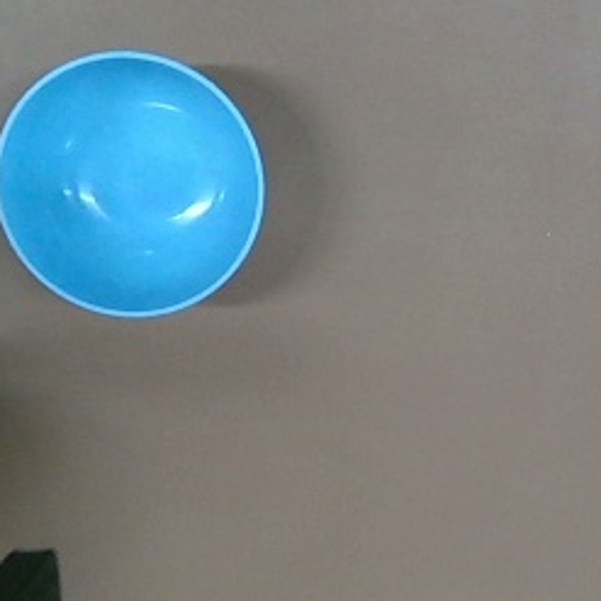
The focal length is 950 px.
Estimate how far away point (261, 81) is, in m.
0.519
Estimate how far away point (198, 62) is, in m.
0.517
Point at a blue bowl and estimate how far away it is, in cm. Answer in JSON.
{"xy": [130, 183], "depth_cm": 51.7}
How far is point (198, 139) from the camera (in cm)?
51.0
